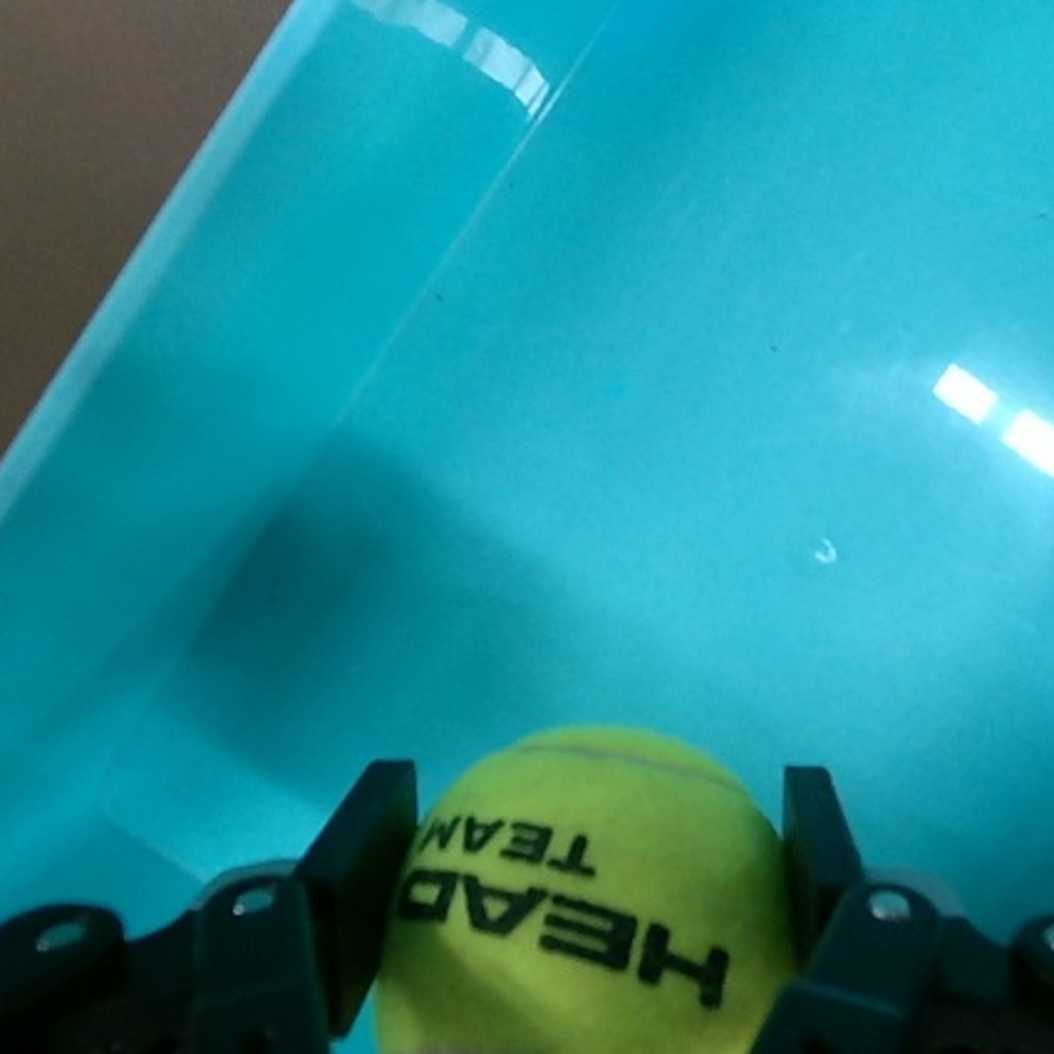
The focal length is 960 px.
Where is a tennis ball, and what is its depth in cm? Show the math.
Pixel: (589, 896)
Opposite edges: (398, 890), (784, 890)
Apparent size = 784 - 398 = 386 px
Actual size ~ 5.3 cm
Depth = focal length * actual size / apparent size = 960 * 5.3 / 386 = 13.2 cm
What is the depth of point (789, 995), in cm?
9.1
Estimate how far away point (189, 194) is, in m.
0.123
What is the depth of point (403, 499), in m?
0.226
